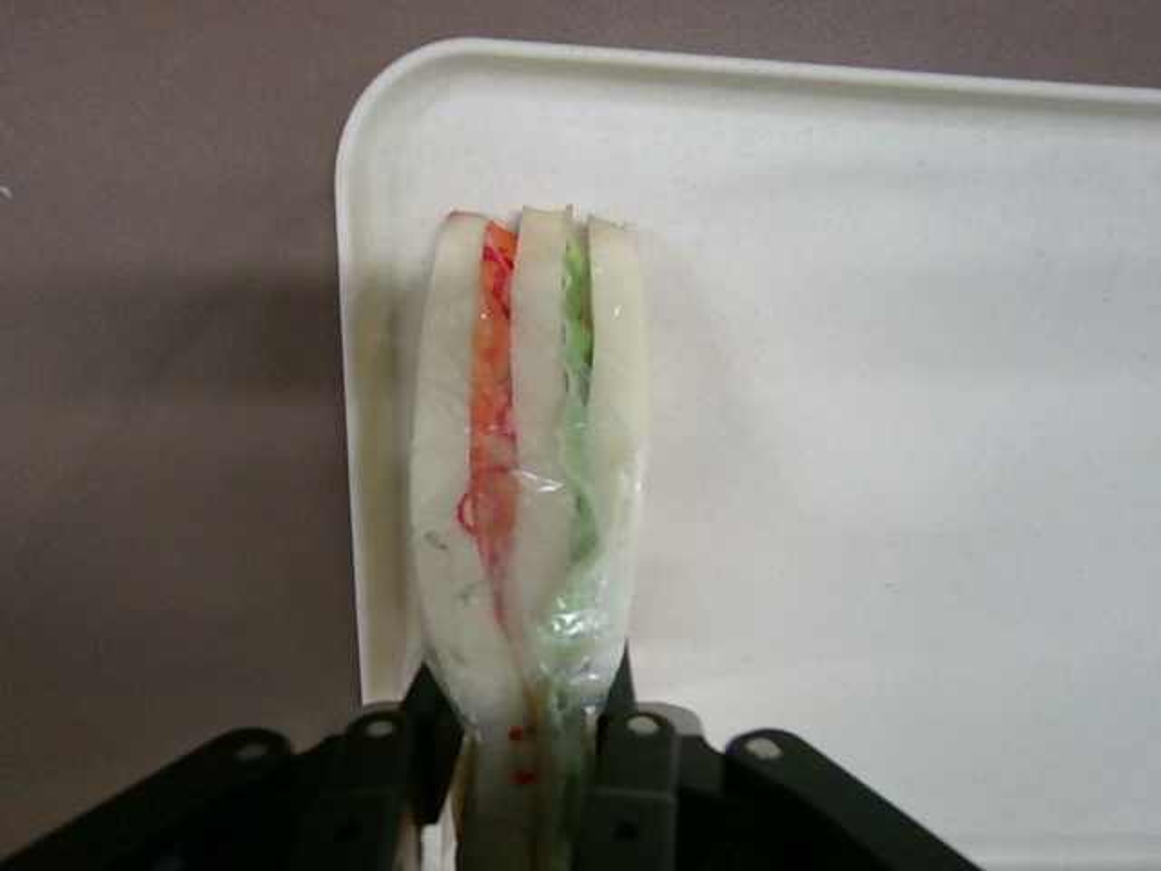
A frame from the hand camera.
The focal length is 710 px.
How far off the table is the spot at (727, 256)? 0.0 centimeters
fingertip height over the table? 5.6 centimeters
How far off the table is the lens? 19.6 centimeters
